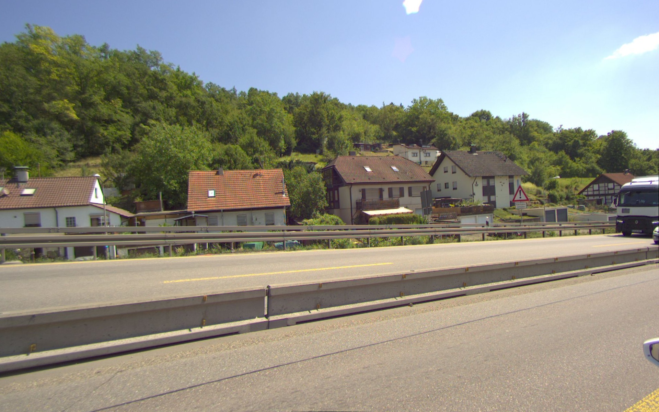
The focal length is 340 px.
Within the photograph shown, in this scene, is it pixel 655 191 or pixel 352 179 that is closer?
pixel 655 191

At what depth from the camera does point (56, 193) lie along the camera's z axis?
106ft

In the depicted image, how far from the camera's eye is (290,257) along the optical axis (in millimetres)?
10203

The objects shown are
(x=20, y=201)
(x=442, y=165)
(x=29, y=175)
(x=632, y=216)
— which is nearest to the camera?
(x=632, y=216)

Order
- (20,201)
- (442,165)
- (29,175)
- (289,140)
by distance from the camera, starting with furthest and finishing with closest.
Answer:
(289,140)
(442,165)
(29,175)
(20,201)

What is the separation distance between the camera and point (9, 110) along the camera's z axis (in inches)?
1959

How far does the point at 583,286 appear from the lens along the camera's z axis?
6704mm

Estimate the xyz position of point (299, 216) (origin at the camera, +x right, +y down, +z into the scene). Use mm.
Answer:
(-3859, 847, 39623)

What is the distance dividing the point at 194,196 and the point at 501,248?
31088 mm

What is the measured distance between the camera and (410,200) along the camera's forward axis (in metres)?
43.7

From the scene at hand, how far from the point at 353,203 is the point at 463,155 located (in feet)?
100

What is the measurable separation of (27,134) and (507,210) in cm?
7471

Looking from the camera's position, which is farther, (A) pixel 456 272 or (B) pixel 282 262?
(B) pixel 282 262

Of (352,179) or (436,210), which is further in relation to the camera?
(436,210)

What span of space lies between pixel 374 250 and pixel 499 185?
5533cm

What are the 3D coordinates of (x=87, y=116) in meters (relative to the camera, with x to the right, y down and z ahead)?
(-44.39, -16.05, 61.38)

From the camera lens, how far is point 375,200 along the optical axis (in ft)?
130

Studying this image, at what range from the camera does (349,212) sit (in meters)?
40.1

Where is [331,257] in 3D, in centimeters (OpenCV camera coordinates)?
(-1, 145, 1042)

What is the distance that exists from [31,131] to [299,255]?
59.5 meters

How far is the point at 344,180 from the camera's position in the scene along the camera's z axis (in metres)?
39.4

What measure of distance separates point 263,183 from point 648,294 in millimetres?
36051

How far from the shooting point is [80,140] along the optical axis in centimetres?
5543
